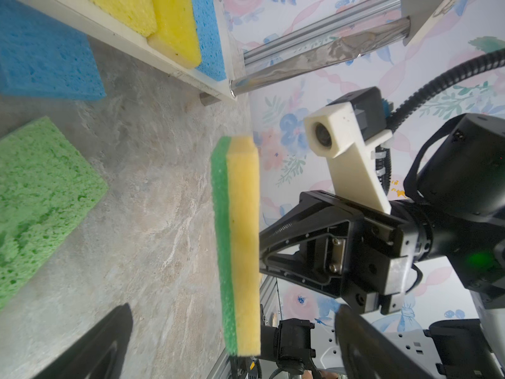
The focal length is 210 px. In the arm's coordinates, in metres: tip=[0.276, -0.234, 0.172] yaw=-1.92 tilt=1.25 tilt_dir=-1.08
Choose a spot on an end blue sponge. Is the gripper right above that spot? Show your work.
End blue sponge: pixel (38, 54)
Where the gripper would land: (37, 299)
Error right in the picture ≈ -0.048 m
Error up in the picture ≈ 0.170 m
Picture right, in the arm's axes = (cos(yaw), sin(yaw)) = (cos(-1.92), sin(-1.92)) = (-0.342, -0.940)
Picture up, in the arm's axes = (-sin(yaw), cos(yaw)) = (0.940, -0.342)
Move = error right * picture right + error up * picture up = -0.048 * (-0.342, -0.940) + 0.170 * (0.940, -0.342) = (0.176, -0.013) m
Goal = tip + move = (0.276, -0.234) + (0.176, -0.013) = (0.452, -0.247) m
Distance to move = sqrt(0.176^2 + (-0.013)^2) = 0.176 m
Lined up (within 0.02 m)? 0.176 >= 0.02, so no
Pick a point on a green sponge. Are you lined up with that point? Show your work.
Green sponge: pixel (15, 196)
Where the gripper would land: (37, 299)
Error right in the picture ≈ -0.035 m
Error up in the picture ≈ 0.065 m
Picture right, in the arm's axes = (cos(yaw), sin(yaw)) = (cos(-1.92), sin(-1.92)) = (-0.342, -0.940)
Picture up, in the arm's axes = (-sin(yaw), cos(yaw)) = (0.940, -0.342)
Move = error right * picture right + error up * picture up = -0.035 * (-0.342, -0.940) + 0.065 * (0.940, -0.342) = (0.073, 0.011) m
Goal = tip + move = (0.276, -0.234) + (0.073, 0.011) = (0.349, -0.223) m
Distance to move = sqrt(0.073^2 + 0.011^2) = 0.074 m
Lined up (within 0.02 m)? 0.074 >= 0.02, so no
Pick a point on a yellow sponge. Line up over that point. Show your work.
Yellow sponge: pixel (175, 41)
Where the gripper would land: (37, 299)
Error right in the picture ≈ 0.023 m
Error up in the picture ≈ 0.224 m
Picture right, in the arm's axes = (cos(yaw), sin(yaw)) = (cos(-1.92), sin(-1.92)) = (-0.342, -0.940)
Picture up, in the arm's axes = (-sin(yaw), cos(yaw)) = (0.940, -0.342)
Move = error right * picture right + error up * picture up = 0.023 * (-0.342, -0.940) + 0.224 * (0.940, -0.342) = (0.203, -0.098) m
Goal = tip + move = (0.276, -0.234) + (0.203, -0.098) = (0.479, -0.332) m
Distance to move = sqrt(0.203^2 + (-0.098)^2) = 0.225 m
Already lined up (within 0.02 m)? 0.225 >= 0.02, so no
